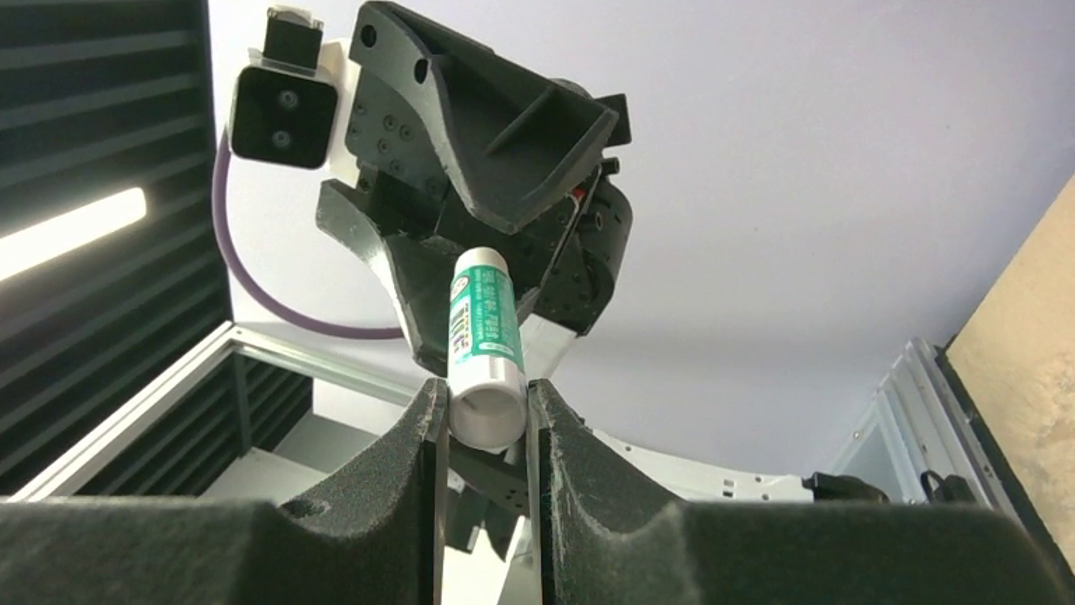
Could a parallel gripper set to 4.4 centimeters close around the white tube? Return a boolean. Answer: true
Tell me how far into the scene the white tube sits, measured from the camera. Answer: In this image, the depth of the white tube is roughly 13.5 centimeters.
